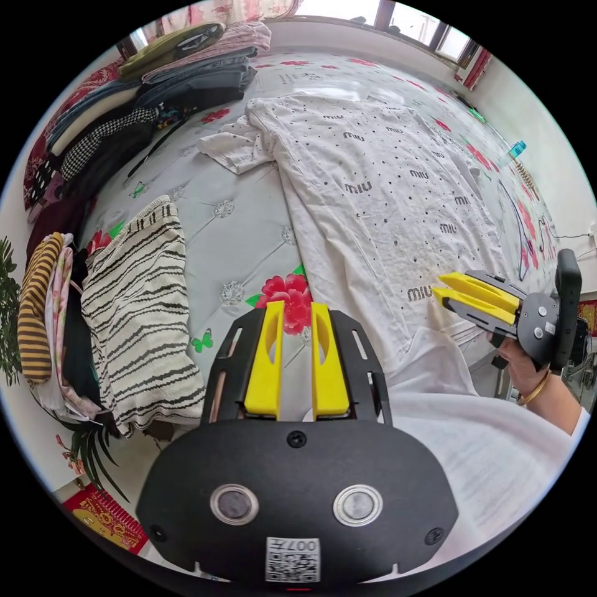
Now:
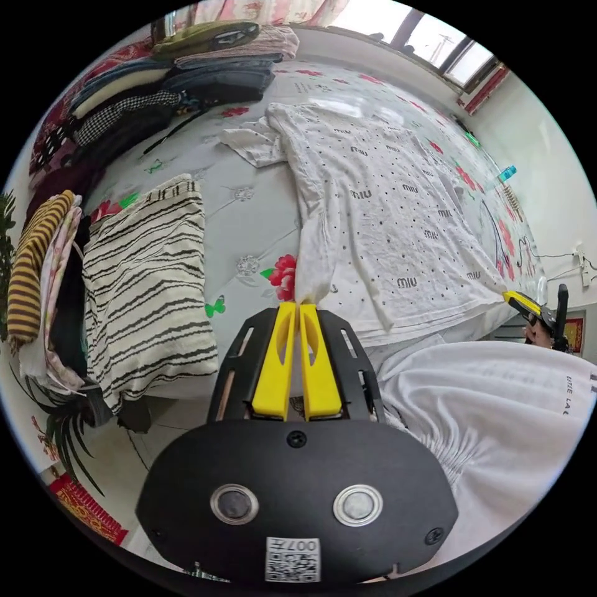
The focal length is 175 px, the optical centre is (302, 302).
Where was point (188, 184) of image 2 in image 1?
[163, 209]
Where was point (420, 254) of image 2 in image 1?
[436, 255]
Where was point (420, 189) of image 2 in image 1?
[430, 174]
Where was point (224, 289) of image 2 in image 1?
[210, 321]
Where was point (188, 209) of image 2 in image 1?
[166, 237]
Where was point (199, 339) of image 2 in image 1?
[182, 386]
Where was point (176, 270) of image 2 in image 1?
[155, 312]
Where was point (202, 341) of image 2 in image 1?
[184, 388]
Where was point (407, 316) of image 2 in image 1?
[420, 336]
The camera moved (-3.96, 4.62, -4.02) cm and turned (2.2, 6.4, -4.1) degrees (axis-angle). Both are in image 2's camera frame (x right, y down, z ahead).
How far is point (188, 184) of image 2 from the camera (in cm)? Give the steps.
In image 1: (163, 209)
Lens distortion: too large to triangulate
Depth ≈ 22.9 cm
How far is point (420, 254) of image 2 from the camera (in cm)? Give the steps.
In image 1: (436, 255)
Lens distortion: too large to triangulate
Depth ≈ 31.5 cm
